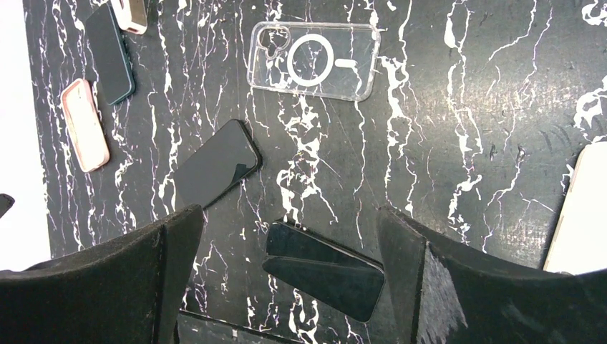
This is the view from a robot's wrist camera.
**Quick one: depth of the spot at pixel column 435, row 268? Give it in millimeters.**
85

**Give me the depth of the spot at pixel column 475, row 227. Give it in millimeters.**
288

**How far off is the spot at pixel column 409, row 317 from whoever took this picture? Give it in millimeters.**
105

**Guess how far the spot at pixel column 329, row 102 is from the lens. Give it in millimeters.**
341

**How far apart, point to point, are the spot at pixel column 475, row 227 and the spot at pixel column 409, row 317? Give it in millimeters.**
221

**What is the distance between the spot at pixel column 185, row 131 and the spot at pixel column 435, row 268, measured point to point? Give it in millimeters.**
418

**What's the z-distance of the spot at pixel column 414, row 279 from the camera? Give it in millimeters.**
101

